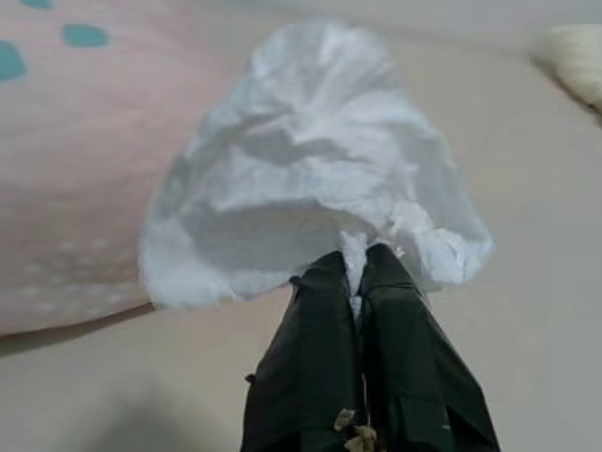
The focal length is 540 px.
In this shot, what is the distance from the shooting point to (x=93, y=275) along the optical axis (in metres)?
0.283

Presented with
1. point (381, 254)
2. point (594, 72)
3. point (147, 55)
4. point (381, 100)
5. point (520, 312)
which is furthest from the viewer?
point (594, 72)

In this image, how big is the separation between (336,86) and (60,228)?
18.9cm

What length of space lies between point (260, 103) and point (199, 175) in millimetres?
21

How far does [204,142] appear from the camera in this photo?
0.117 metres

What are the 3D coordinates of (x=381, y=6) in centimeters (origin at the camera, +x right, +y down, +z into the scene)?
(12.9, -35.1, 85.4)

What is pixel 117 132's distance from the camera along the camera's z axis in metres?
0.263

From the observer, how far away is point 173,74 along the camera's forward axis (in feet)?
0.954

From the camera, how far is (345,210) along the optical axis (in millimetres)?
106

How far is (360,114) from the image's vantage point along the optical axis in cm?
11.8

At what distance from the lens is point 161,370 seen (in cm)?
29.6

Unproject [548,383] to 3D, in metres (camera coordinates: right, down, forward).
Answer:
(0.158, 0.101, 0.351)

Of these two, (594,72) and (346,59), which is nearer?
(346,59)

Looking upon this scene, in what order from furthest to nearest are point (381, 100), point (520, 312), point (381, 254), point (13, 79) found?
point (520, 312) > point (13, 79) > point (381, 100) > point (381, 254)

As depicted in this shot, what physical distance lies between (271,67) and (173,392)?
8.64 inches

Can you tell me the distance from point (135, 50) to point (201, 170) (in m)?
0.199

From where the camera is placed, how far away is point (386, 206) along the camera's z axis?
0.111 m

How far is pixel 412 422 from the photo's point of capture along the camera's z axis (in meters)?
0.064

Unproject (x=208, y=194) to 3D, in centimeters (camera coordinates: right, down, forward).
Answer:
(-2.0, -0.7, 11.6)

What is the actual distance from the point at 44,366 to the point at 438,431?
0.270 m

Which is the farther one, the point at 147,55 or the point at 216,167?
the point at 147,55

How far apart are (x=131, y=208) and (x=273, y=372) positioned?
0.712 feet

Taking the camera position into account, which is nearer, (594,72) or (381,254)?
(381,254)
